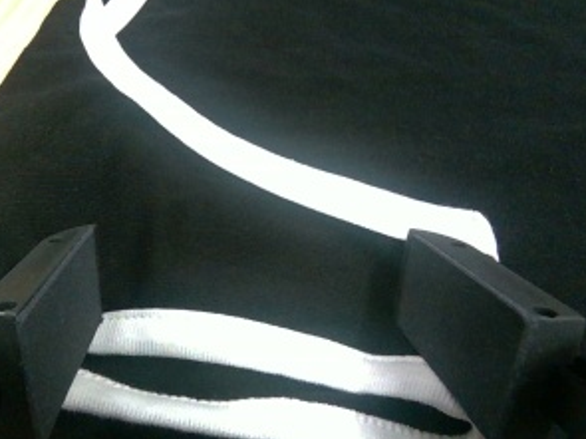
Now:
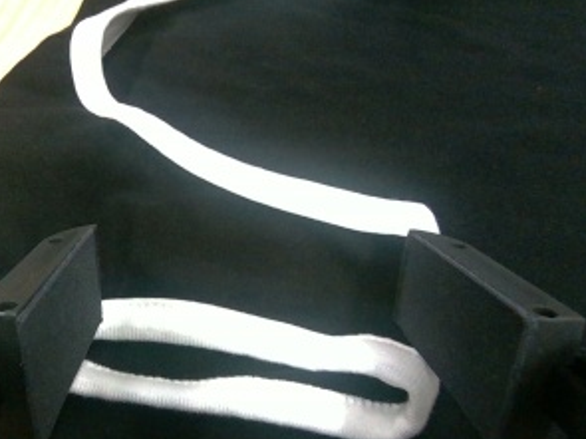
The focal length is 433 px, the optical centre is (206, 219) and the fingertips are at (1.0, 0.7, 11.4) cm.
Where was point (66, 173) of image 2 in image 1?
[80, 166]
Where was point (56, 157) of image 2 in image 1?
[70, 147]
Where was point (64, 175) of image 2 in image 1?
[78, 168]
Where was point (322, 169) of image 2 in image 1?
[362, 167]
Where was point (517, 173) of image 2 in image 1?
[576, 179]
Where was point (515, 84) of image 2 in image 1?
[571, 80]
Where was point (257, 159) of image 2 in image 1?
[289, 152]
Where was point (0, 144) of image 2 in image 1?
[11, 130]
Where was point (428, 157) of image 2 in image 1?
[478, 158]
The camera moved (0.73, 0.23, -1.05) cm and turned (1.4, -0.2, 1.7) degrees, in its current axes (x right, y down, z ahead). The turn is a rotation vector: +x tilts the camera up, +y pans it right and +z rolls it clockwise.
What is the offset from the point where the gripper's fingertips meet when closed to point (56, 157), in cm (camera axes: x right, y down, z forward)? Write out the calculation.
Match in image 1: (70, 147)
Lens distortion: small
With the camera's turn undone = (70, 147) rotated by (-1.4, 0.2, -1.7) degrees = (70, 162)
Shift in x = 70 − 56 = 14 px
Pixels from centre = 70 − 206 = -136 px
Depth = (focal length × move right − pixels from centre × move ahead) / shift = (433 × 0.73 − (-136) × (-1.05)) / 14 = (316.09 − 142.8) / 14 = 173.29 / 14 = 12.4 cm
Right of the camera = (x − centre x) × depth / focal length = (56 − 206) × 12.4 / 433 = -4.3 cm
Down from the camera = (y − centre y) × depth / focal length = (157 − 219) × 12.4 / 433 = -1.8 cm
Offset = (right, down, depth) − fingertips = (-4.3, -1.8, 12.4) − (1.0, 0.7, 11.4) = (-5.3, -2.5, 1.0) cm
Between the fingers? no
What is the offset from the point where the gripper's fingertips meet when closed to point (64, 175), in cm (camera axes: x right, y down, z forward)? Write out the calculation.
Match in image 1: (78, 168)
Lens distortion: small
With the camera's turn undone = (78, 168) rotated by (-1.4, 0.2, -1.7) degrees = (79, 183)
Shift in x = 79 − 64 = 15 px
Pixels from centre = 79 − 206 = -127 px
Depth = (focal length × move right − pixels from centre × move ahead) / shift = (433 × 0.73 − (-127) × (-1.05)) / 15 = (316.09 − 133.35) / 15 = 182.74 / 15 = 12.2 cm
Right of the camera = (x − centre x) × depth / focal length = (64 − 206) × 12.2 / 433 = -4.0 cm
Down from the camera = (y − centre y) × depth / focal length = (175 − 219) × 12.2 / 433 = -1.2 cm
Offset = (right, down, depth) − fingertips = (-4.0, -1.2, 12.2) − (1.0, 0.7, 11.4) = (-5.0, -1.9, 0.8) cm
Between the fingers? maybe
